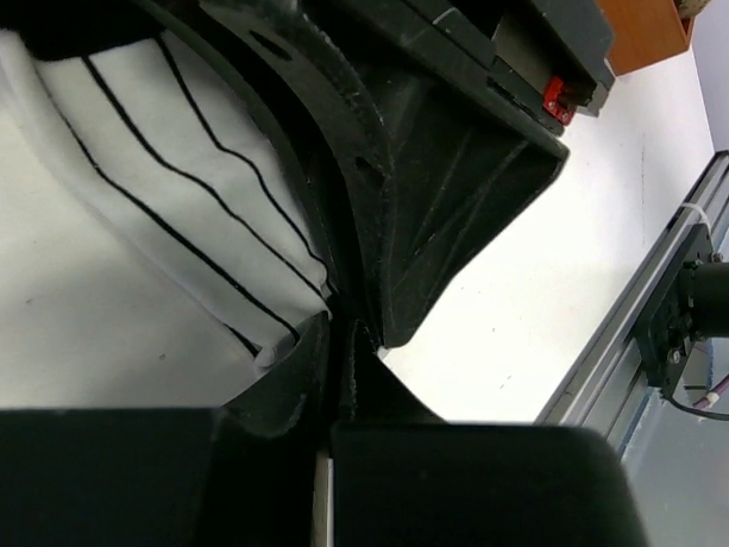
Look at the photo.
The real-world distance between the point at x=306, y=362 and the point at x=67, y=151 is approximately 81 millimeters.
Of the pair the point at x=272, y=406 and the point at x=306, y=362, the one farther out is the point at x=306, y=362.
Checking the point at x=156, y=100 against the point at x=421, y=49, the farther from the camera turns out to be the point at x=156, y=100.
